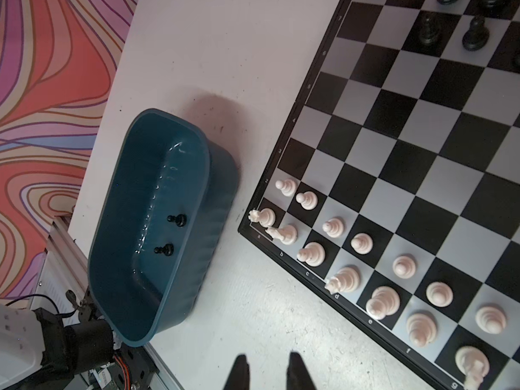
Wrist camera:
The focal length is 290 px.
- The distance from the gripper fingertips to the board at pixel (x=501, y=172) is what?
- 20.4 centimetres
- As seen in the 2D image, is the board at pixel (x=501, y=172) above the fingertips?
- yes
